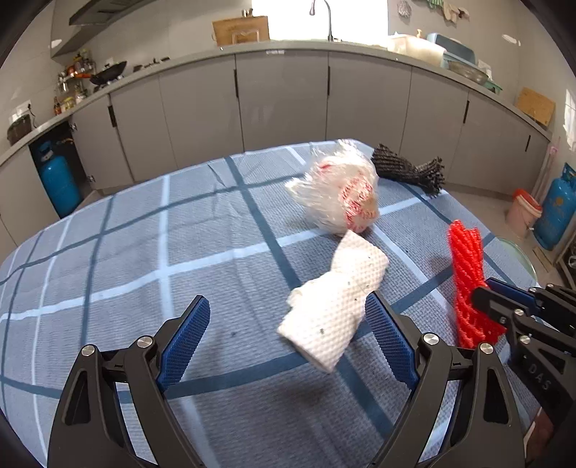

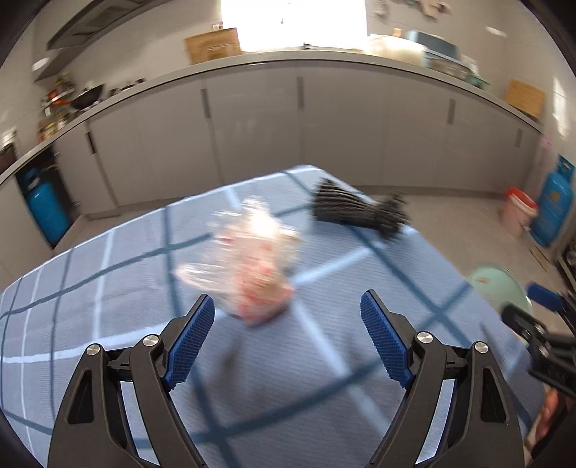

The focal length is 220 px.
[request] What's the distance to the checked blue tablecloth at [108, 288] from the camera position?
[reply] Estimated at 19.7 cm.
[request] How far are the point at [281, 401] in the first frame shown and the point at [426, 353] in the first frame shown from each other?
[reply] Best guess: 9.0 cm.
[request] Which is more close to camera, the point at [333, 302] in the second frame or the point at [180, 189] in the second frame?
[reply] That would be the point at [333, 302] in the second frame.
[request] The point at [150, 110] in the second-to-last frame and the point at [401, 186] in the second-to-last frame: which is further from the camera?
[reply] It's the point at [150, 110] in the second-to-last frame.
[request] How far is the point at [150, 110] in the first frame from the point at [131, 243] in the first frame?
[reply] About 113.1 cm apart.
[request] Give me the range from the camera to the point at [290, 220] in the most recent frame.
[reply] Roughly 27.5 cm from the viewpoint.
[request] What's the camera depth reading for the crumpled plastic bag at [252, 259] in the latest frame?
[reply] It's about 16.3 cm away.
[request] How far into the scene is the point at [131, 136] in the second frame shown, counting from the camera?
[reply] I'd estimate 89.2 cm.
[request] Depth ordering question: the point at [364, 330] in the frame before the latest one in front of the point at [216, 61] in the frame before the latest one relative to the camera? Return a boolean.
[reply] True
